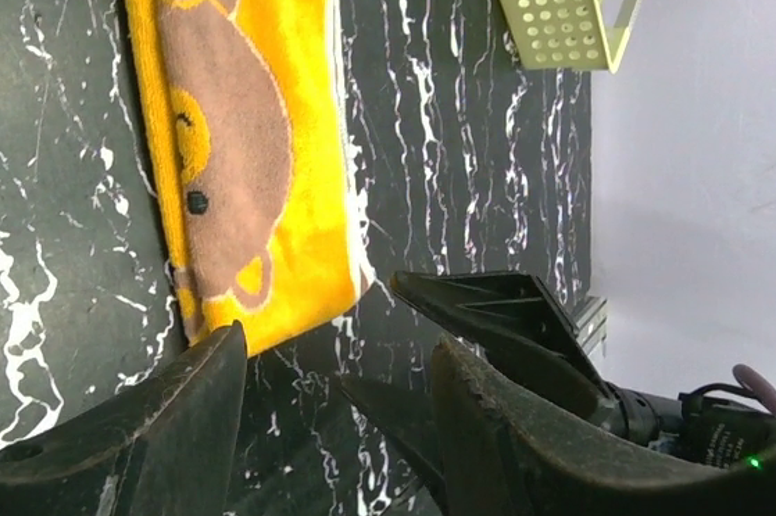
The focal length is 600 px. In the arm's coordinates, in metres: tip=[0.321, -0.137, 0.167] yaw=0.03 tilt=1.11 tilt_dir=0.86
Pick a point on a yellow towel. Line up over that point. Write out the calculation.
Yellow towel: at (232, 3)
Spot straight below the gripper: (38, 272)
Error right in the picture ≈ 0.092 m
Error up in the picture ≈ 0.117 m
Picture right, in the arm's axes = (cos(yaw), sin(yaw)) = (cos(0.03), sin(0.03)) = (1.000, 0.030)
Picture up, in the arm's axes = (-sin(yaw), cos(yaw)) = (-0.030, 1.000)
Move = error right × picture right + error up × picture up = 0.092 × (1.000, 0.030) + 0.117 × (-0.030, 1.000) = (0.088, 0.120) m
Goal = tip + move = (0.321, -0.137) + (0.088, 0.120) = (0.409, -0.017) m
Length of the move = √(0.088² + 0.120²) = 0.149 m
Lined up before the move (within 0.02 m)? 0.149 ≥ 0.02, so no
